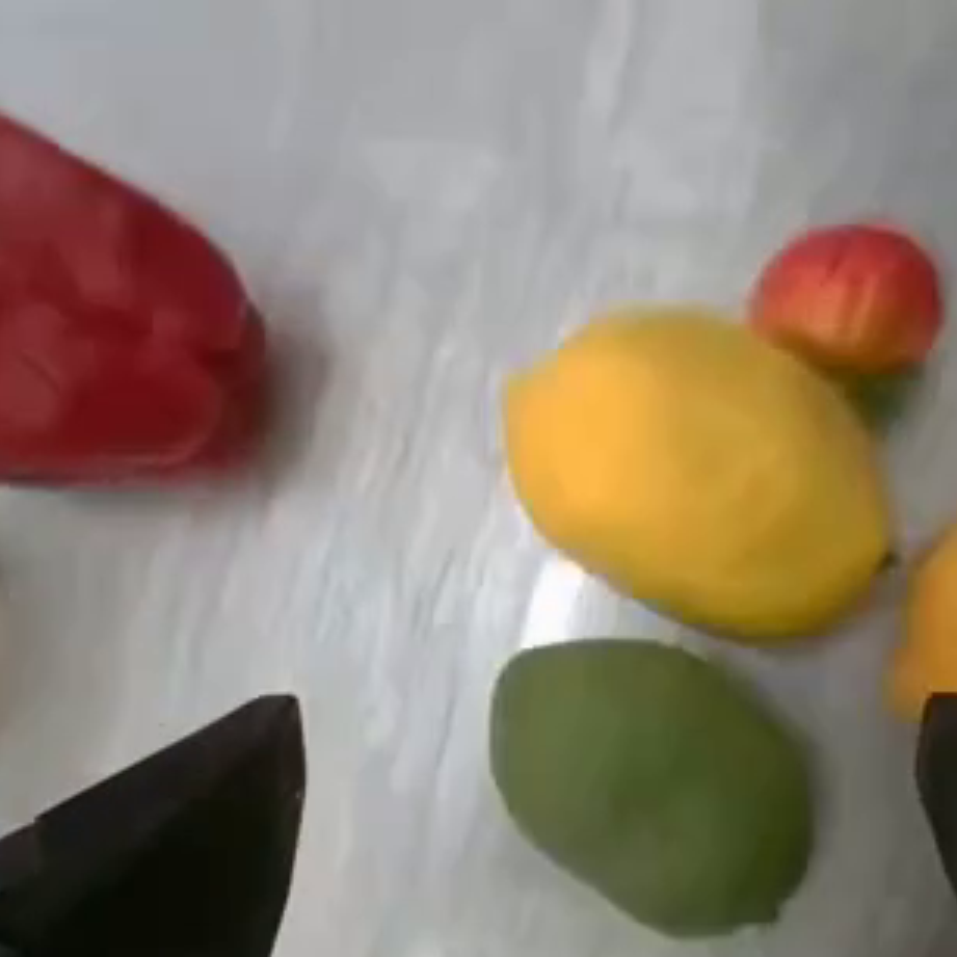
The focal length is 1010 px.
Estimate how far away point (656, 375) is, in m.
0.163
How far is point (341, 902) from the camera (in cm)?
21.1
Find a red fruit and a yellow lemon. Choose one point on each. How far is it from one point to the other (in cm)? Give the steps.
Red fruit: at (843, 300), depth ≈ 17.2 cm
Yellow lemon: at (690, 453), depth ≈ 15.7 cm
Gap across the image ≈ 4.0 cm
Depth gap = 17.2 − 15.7 = 1.5 cm
Distance = √(gap across the image² + depth gap²) = √(4.0² + 1.5²) = 4.3 cm
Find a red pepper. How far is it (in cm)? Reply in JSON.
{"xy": [26, 325], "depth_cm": 17.4}
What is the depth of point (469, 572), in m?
0.212
